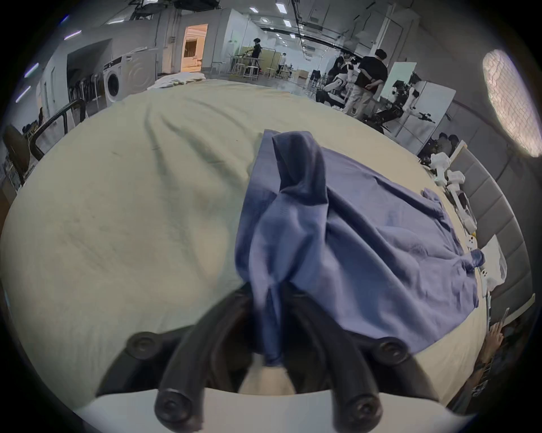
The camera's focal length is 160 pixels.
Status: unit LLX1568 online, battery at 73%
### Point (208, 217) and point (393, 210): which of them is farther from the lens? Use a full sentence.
Of point (208, 217) and point (393, 210), the more distant from the viewpoint is point (393, 210).

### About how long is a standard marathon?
About 42.2 kilometres

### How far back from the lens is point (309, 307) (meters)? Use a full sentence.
Seen from the camera, point (309, 307) lies at a depth of 0.071 m.

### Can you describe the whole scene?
In the foreground, dark gripper fingers pinch a bluish-purple cloth that is spread over a pale yellow surface, with a grey padded headboard on the right. Behind it is a large indoor space with a front-loading washing machine on the left and people and equipment further back. Bright lights hang from the ceiling.

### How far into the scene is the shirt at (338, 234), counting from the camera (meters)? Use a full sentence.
The distance from the camera to the shirt at (338, 234) is 0.137 m.

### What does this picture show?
A robot gripper holds a bluish-purple piece of fabric over a bed-like surface with a pale yellow cover, in a large indoor space.

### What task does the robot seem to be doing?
Handling or folding a garment

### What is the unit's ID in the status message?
The unit's ID is LLX1568.

